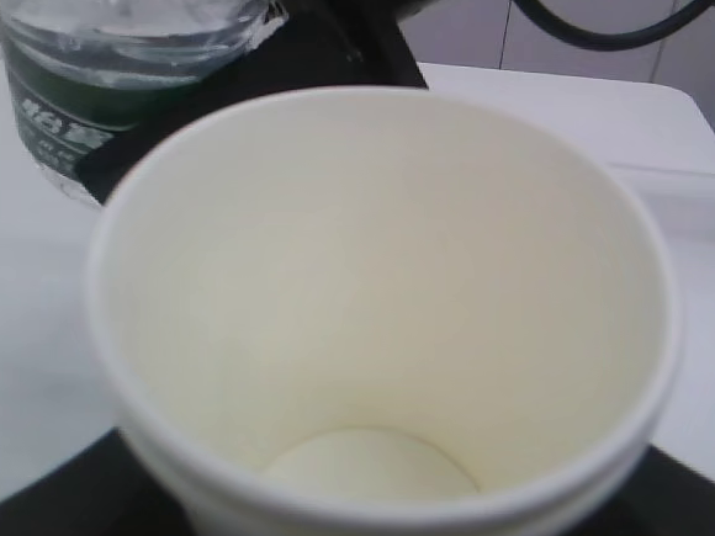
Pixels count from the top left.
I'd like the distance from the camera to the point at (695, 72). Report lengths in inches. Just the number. 55
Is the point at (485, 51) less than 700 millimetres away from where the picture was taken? no
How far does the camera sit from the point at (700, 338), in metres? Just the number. 0.27
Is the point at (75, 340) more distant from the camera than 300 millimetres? no
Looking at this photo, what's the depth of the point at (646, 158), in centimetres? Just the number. 41
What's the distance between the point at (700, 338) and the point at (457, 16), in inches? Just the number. 51
